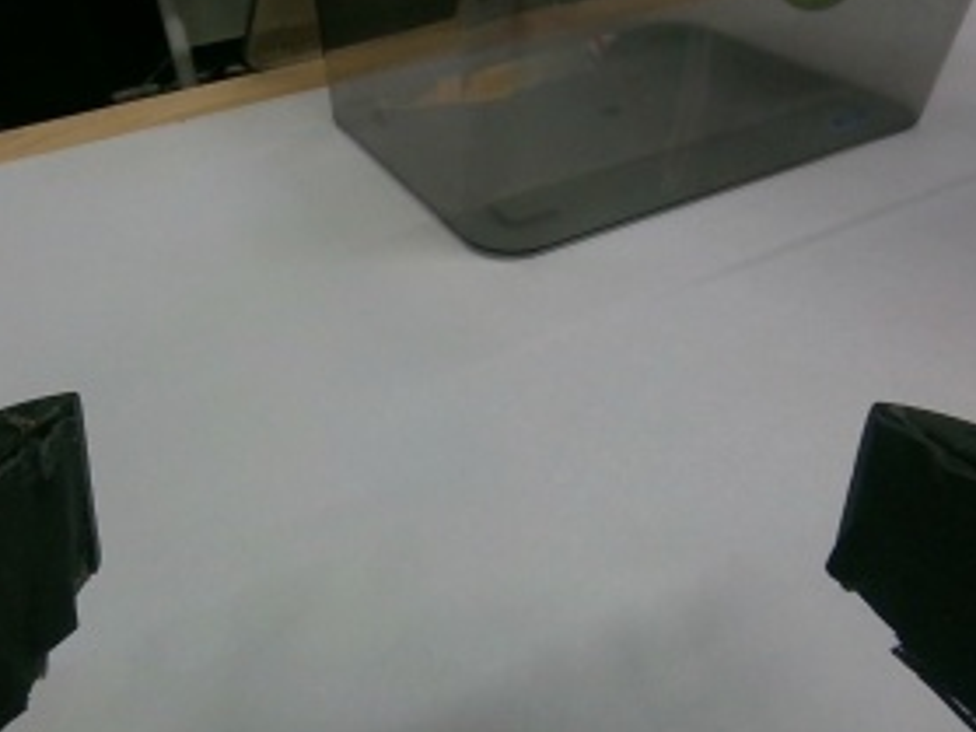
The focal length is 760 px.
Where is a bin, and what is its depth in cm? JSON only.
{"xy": [652, 99], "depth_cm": 25.6}
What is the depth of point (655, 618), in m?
0.170
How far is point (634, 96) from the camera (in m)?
0.252
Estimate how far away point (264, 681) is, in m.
0.166
